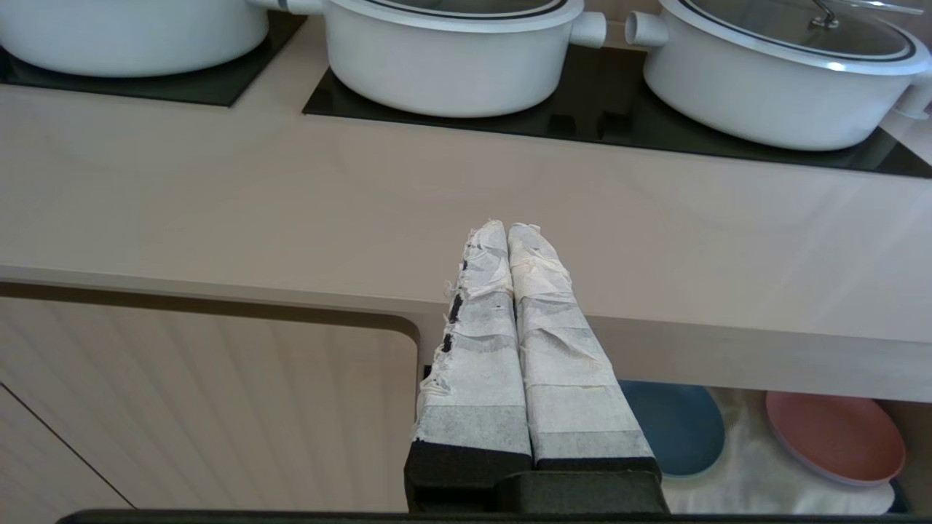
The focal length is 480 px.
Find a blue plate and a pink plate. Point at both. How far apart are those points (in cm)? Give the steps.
Blue plate: pixel (674, 408), depth ≈ 80.0 cm
Pink plate: pixel (836, 431), depth ≈ 78.5 cm
Difference across the image ≈ 26.2 cm
Depth difference = 80.0 - 78.5 = 1.5 cm
Distance = sqrt(difference across the image^2 + depth difference^2) = sqrt(26.2^2 + 1.5^2) = 26.2 cm
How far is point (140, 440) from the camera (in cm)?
51.8
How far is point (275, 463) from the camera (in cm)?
55.6
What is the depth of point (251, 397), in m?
0.454
